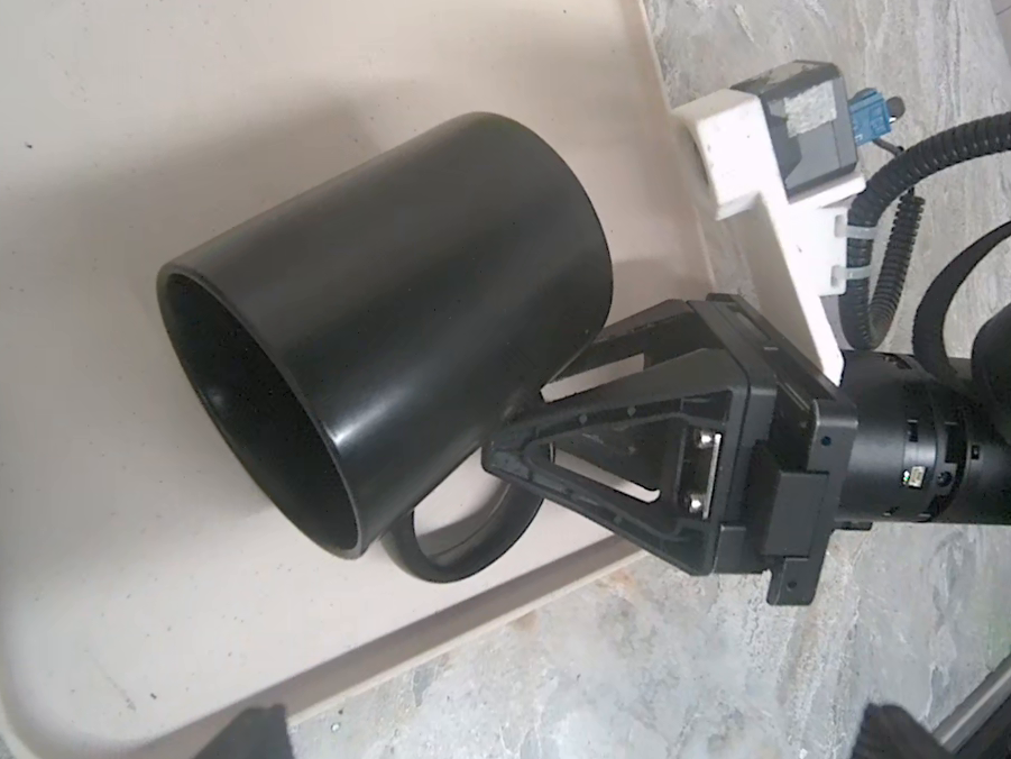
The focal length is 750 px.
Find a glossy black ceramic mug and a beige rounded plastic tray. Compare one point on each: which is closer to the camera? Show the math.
Glossy black ceramic mug: pixel (394, 282), depth ~ 17.7 cm
Beige rounded plastic tray: pixel (55, 118), depth ~ 21.2 cm
Comparison: 17.7 < 21.2
Closer: glossy black ceramic mug
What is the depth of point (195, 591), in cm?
20.7
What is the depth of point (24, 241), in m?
0.201
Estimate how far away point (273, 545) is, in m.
0.221
